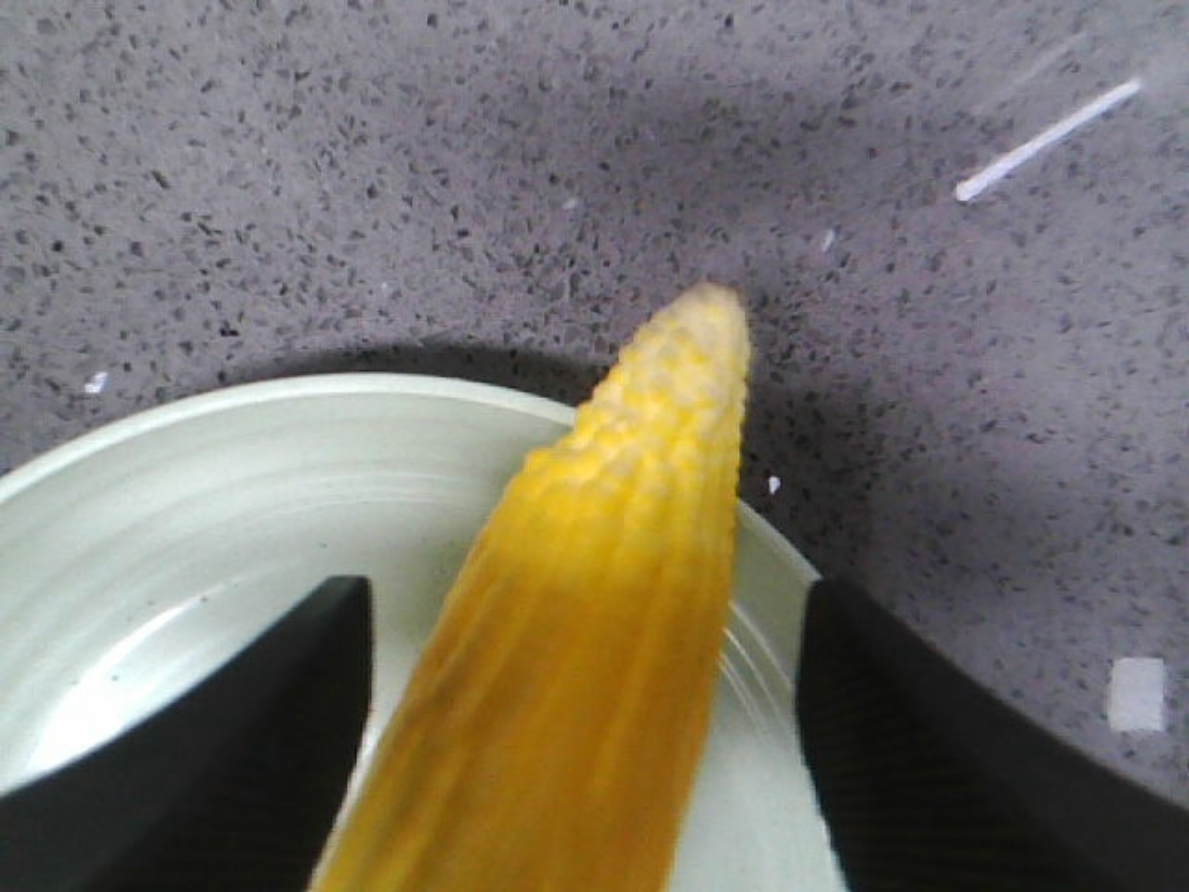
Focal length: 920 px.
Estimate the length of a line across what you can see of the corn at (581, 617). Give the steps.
True size ~ 3.7 cm
Edge pixels: (465, 562), (713, 680)
Apparent size = sqrt((713 - 465)**2 + (680 - 562)**2) = 275 px
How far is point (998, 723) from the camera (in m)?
0.09
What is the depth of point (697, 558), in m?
0.12
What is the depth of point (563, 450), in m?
0.13
